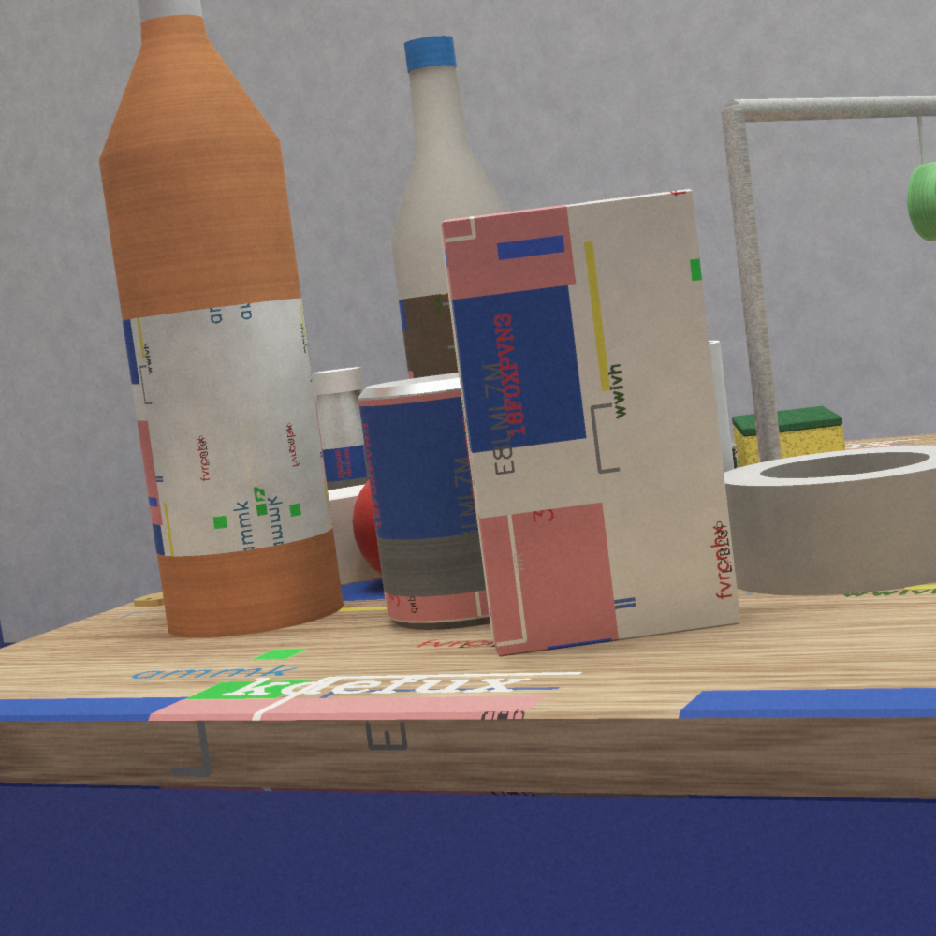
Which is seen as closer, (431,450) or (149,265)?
(431,450)

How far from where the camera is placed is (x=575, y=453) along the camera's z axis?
2.145ft

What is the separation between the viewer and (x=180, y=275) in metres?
0.766

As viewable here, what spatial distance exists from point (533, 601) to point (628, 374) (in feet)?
0.321

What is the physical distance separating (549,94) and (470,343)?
13.047ft

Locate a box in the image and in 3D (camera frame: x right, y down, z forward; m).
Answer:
[591, 421], at (0.049, -0.018, 0.653)

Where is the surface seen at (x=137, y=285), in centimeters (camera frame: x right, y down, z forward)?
(-15.6, -8.6, 77.6)

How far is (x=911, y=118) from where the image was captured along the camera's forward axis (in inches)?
155.72

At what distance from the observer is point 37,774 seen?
0.664 metres

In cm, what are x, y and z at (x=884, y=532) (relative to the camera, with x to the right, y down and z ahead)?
(17.5, 2.7, 69.2)

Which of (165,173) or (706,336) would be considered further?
(165,173)

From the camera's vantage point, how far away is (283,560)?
0.784 meters

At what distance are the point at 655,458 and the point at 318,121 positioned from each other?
445.3 cm

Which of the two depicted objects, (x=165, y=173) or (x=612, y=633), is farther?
(x=165, y=173)

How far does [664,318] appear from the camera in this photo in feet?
2.135

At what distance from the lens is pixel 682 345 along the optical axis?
0.652 meters

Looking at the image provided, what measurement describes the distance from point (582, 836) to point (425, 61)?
2.354 metres

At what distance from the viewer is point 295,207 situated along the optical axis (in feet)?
16.581
